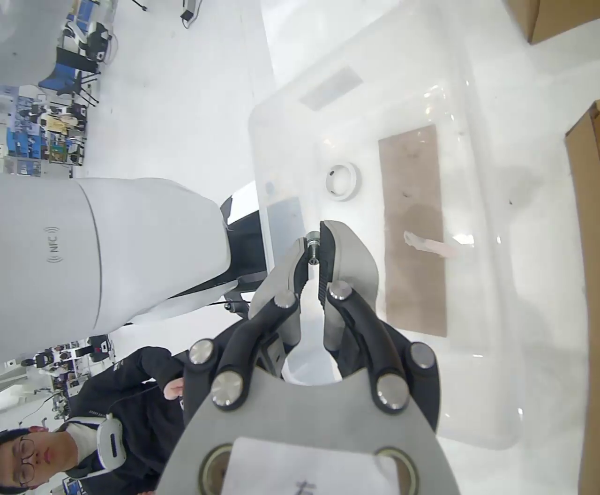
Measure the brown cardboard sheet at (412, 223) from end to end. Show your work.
True size ≈ 21.6 cm
Edges: (408, 132), (417, 331)
Apparent size = √((417 − 408)² + (331 − 132)²) = 199 px
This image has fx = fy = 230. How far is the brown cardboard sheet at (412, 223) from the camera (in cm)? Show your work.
Distance from the camera = focal length × true size / apparent size = 230 × 21.6 / 199 = 25.0 cm
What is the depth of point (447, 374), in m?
0.229
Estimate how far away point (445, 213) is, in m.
0.223
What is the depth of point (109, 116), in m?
2.671
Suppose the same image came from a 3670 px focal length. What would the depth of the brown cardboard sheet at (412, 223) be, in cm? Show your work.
Distance from the camera = focal length × true size / apparent size = 3670 × 21.6 / 199 = 398.4 cm
